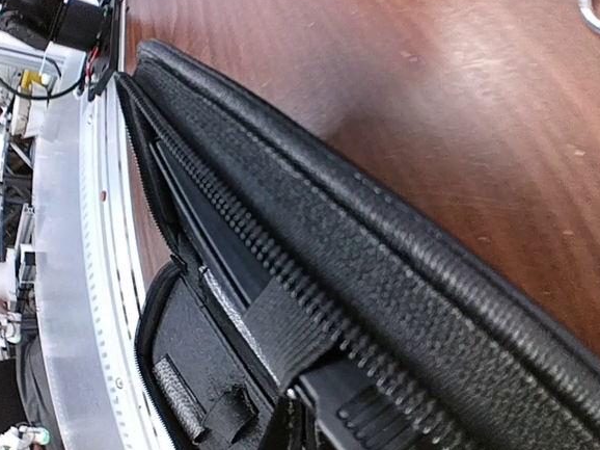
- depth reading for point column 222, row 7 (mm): 191
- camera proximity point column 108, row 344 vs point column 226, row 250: point column 226, row 250
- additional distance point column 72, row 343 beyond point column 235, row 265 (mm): 266
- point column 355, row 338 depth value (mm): 74
